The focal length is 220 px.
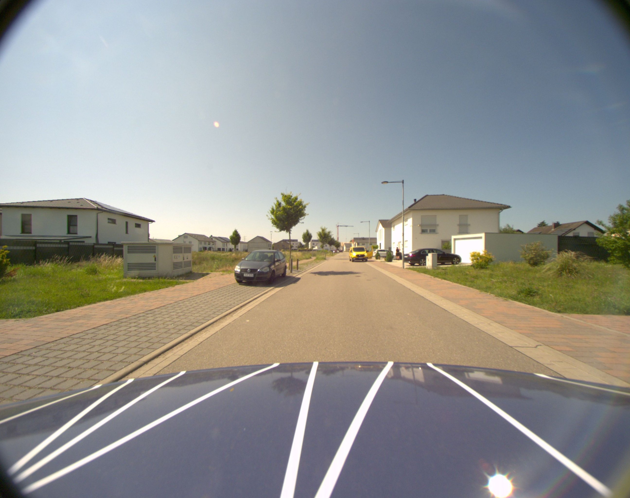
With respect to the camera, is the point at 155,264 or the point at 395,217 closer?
the point at 155,264

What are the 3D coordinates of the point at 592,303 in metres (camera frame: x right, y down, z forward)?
(7.30, 1.37, 5.83)

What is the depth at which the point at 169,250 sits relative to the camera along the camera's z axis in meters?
10.5

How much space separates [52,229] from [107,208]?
210 inches

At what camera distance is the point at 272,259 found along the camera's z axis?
11386 millimetres

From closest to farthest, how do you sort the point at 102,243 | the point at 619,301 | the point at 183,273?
1. the point at 619,301
2. the point at 183,273
3. the point at 102,243

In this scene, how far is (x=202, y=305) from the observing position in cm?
657

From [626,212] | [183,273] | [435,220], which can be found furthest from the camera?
[435,220]

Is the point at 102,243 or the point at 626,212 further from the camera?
the point at 102,243

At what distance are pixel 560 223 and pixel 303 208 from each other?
78298 mm

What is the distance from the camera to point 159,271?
1044cm

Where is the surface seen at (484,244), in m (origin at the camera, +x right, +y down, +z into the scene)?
(13.10, -0.52, 17.20)

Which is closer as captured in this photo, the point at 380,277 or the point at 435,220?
the point at 380,277

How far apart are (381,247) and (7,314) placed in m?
43.8

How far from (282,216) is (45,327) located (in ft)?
35.5

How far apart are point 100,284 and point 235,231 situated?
3854 centimetres

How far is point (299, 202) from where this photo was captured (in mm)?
14614

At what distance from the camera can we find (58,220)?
25152mm

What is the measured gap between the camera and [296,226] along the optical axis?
15568 millimetres

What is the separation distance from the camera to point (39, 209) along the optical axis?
24823mm

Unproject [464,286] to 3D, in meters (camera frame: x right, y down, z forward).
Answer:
(5.76, 1.37, 8.57)

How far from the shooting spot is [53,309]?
5658 millimetres

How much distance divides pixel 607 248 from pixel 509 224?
190 feet
